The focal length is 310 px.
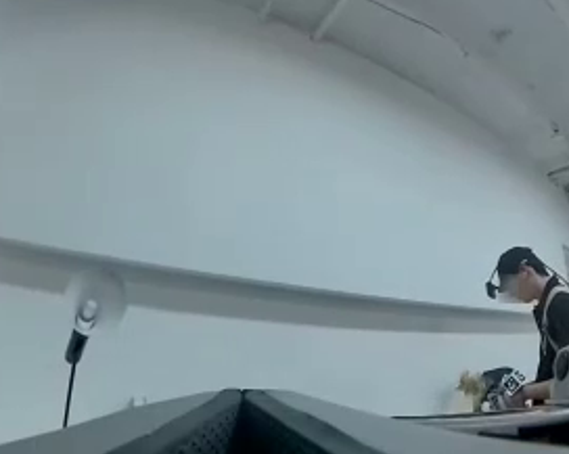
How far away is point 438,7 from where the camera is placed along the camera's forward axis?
1.652 m

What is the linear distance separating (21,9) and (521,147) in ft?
13.111

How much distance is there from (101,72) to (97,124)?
0.947 ft

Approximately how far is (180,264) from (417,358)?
1405 millimetres

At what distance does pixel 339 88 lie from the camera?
1.806 meters

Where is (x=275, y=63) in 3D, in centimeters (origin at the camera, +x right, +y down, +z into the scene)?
(-3.5, -89.9, 163.3)

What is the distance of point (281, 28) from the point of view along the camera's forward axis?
5.804ft

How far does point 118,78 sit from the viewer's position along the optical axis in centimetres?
119.7

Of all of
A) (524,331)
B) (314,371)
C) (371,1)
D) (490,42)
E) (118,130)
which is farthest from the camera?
(524,331)

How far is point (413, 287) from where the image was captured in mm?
1570

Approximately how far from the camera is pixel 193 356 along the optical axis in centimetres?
115.8

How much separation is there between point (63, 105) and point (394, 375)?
6.653 ft

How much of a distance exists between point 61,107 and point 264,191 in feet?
3.036

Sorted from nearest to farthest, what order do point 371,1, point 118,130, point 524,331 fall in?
point 118,130 < point 371,1 < point 524,331

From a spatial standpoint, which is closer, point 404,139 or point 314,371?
point 314,371

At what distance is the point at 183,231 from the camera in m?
1.133

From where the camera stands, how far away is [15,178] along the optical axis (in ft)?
2.936

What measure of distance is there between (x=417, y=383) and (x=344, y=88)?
1745 mm

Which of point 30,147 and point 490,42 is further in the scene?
point 490,42

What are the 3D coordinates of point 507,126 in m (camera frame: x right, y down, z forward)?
(2.010, -0.892, 2.534)

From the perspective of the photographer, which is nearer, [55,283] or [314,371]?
[55,283]

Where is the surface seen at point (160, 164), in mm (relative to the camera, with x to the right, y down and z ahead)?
(-488, -253, 1172)

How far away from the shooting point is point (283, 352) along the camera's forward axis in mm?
1335
